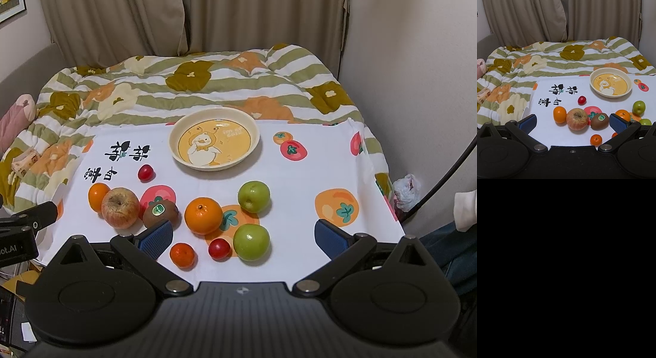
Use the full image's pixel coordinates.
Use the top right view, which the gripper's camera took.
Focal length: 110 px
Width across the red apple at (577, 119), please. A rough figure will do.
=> Maybe 0.07 meters.
